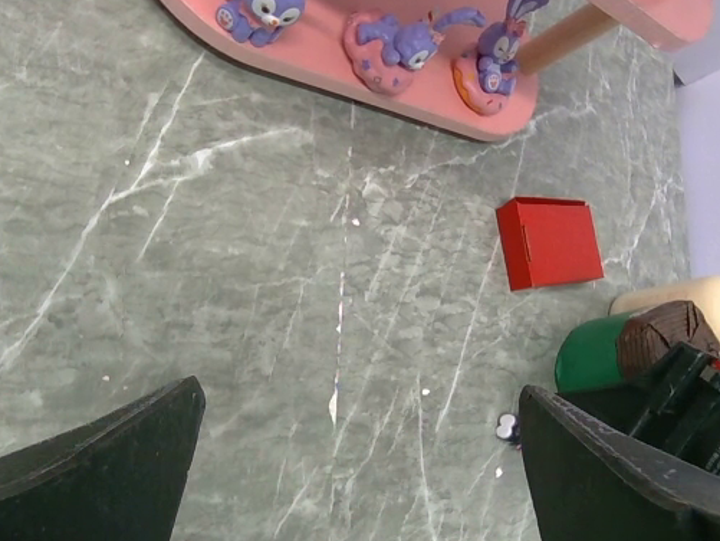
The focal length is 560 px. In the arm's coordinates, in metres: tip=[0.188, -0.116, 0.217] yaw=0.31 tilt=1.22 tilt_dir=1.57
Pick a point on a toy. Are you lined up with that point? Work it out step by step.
Toy: pixel (262, 6)
Spot straight below the gripper: (124, 422)
Gap right in the picture ~ 0.028 m
Gap up in the picture ~ 0.236 m
Picture right, in the arm's axes = (cos(yaw), sin(yaw)) = (cos(0.31), sin(0.31)) = (0.952, 0.305)
Picture up, in the arm's axes = (-sin(yaw), cos(yaw)) = (-0.305, 0.952)
Move = gap right * picture right + gap up * picture up = 0.028 * (0.952, 0.305) + 0.236 * (-0.305, 0.952) = (-0.045, 0.233) m
Target = tip + move = (0.188, -0.116) + (-0.045, 0.233) = (0.143, 0.117) m
Length of the move = sqrt((-0.045)**2 + 0.233**2) = 0.237 m
Lined up (within 0.02 m)? 0.237 >= 0.02, so no
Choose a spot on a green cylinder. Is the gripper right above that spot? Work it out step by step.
Green cylinder: pixel (588, 356)
Spot straight below the gripper: (124, 422)
Gap right in the picture ~ 0.391 m
Gap up in the picture ~ 0.079 m
Picture right, in the arm's axes = (cos(yaw), sin(yaw)) = (cos(0.31), sin(0.31)) = (0.952, 0.305)
Picture up, in the arm's axes = (-sin(yaw), cos(yaw)) = (-0.305, 0.952)
Move = gap right * picture right + gap up * picture up = 0.391 * (0.952, 0.305) + 0.079 * (-0.305, 0.952) = (0.348, 0.194) m
Target = tip + move = (0.188, -0.116) + (0.348, 0.194) = (0.536, 0.078) m
Length of the move = sqrt(0.348**2 + 0.194**2) = 0.398 m
Lined up (within 0.02 m)? 0.398 >= 0.02, so no
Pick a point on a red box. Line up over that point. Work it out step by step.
Red box: pixel (546, 233)
Spot straight below the gripper: (124, 422)
Gap right in the picture ~ 0.353 m
Gap up in the picture ~ 0.195 m
Picture right, in the arm's axes = (cos(yaw), sin(yaw)) = (cos(0.31), sin(0.31)) = (0.952, 0.305)
Picture up, in the arm's axes = (-sin(yaw), cos(yaw)) = (-0.305, 0.952)
Move = gap right * picture right + gap up * picture up = 0.353 * (0.952, 0.305) + 0.195 * (-0.305, 0.952) = (0.277, 0.293) m
Target = tip + move = (0.188, -0.116) + (0.277, 0.293) = (0.465, 0.177) m
Length of the move = sqrt(0.277**2 + 0.293**2) = 0.403 m
Lined up before the move (within 0.02 m)? 0.403 >= 0.02, so no
